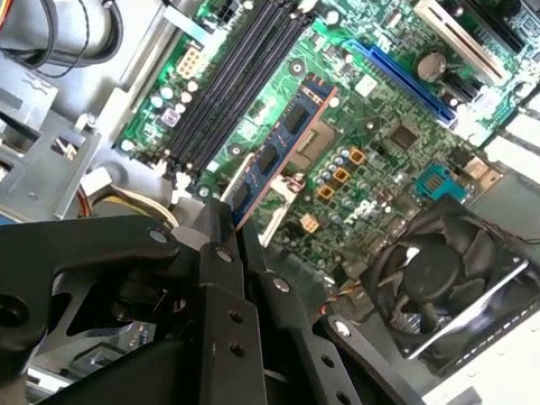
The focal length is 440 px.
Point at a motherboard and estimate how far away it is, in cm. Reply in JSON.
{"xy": [430, 60], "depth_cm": 31.6}
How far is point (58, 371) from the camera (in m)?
0.270
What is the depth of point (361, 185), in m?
0.367
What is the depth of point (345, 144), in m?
0.352
